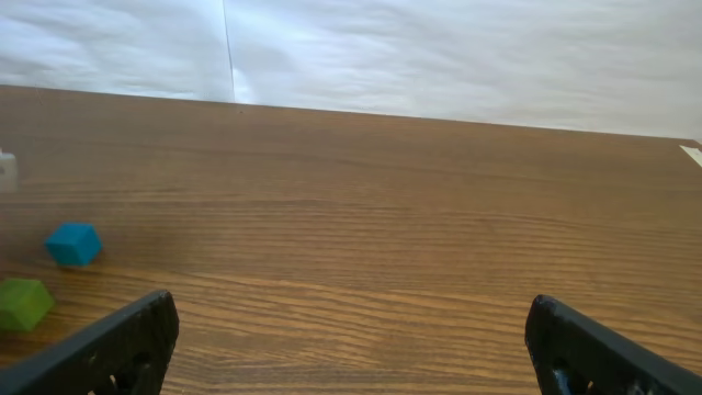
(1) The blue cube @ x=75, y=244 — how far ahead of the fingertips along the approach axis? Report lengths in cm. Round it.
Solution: 17 cm
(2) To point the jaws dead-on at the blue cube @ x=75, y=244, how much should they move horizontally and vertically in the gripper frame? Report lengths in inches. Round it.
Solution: left: 9 in and down: 4 in
